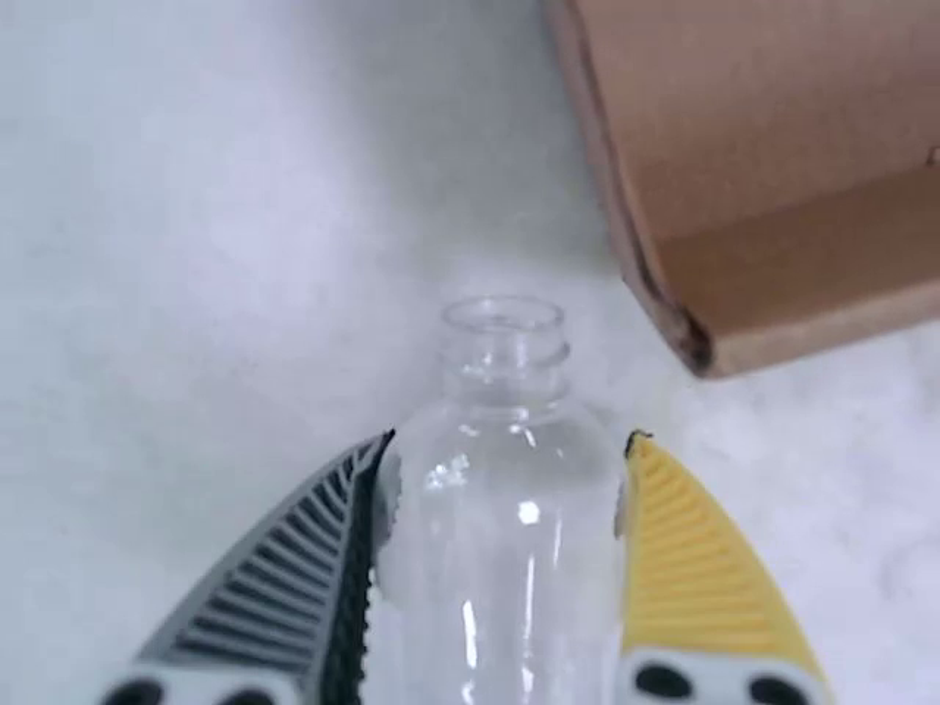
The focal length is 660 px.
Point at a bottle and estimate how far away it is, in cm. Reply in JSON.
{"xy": [501, 557], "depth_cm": 12.1}
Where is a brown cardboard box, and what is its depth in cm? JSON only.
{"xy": [761, 132], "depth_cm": 10.8}
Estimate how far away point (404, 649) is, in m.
0.132
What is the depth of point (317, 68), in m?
0.115
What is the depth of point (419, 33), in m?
0.113
